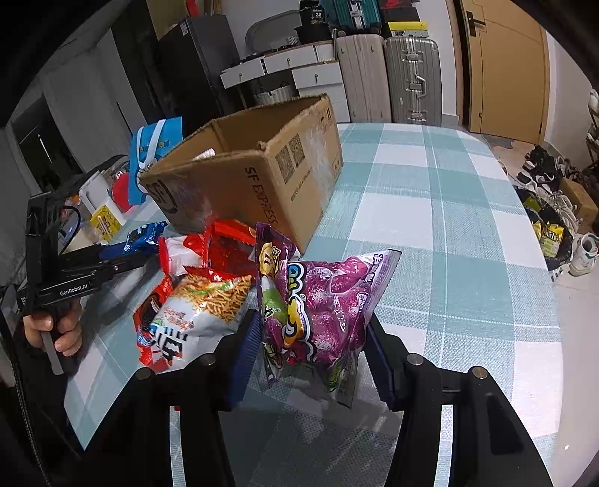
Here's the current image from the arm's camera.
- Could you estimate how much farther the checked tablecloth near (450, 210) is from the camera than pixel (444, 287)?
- Roughly 4.8 cm farther from the camera.
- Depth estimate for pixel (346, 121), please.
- Roughly 149.4 cm.
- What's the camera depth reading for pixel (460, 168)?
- Around 24.0 cm.
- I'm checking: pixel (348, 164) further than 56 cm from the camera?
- nope
